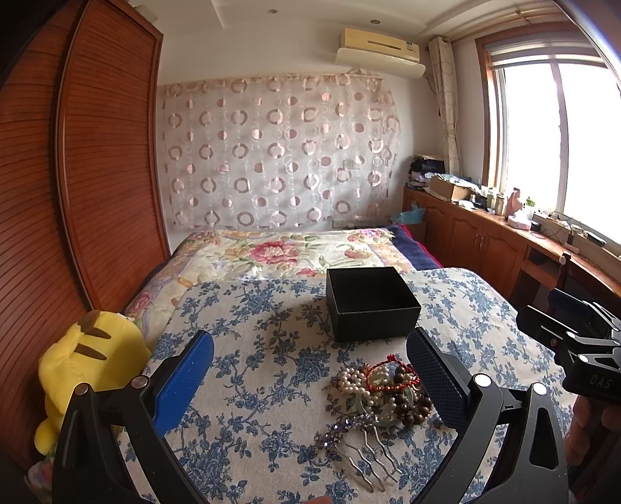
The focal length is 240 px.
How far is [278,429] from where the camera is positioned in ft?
0.701

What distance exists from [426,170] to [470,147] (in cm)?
51.7

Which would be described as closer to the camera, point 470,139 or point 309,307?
point 309,307

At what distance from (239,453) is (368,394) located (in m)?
0.156

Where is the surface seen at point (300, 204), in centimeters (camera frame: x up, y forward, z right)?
(56.3, 220.4, -9.2)

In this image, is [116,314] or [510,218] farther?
[510,218]

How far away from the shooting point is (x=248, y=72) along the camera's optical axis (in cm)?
160.0

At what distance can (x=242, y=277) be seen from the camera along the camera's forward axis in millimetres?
1006

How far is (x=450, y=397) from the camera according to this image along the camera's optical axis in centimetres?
6.3

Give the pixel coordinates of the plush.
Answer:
(89, 372)

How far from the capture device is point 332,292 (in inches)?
14.10

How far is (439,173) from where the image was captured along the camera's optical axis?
6.345 ft

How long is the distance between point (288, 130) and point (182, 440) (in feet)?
7.216

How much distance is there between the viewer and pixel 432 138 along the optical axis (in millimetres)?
2040

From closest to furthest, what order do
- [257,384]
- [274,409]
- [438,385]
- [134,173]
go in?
[438,385] < [274,409] < [257,384] < [134,173]

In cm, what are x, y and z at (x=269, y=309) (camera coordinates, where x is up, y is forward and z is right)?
(-8.0, 41.0, -7.1)

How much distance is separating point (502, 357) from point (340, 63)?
97.03 inches

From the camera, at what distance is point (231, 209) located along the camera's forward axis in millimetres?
2126
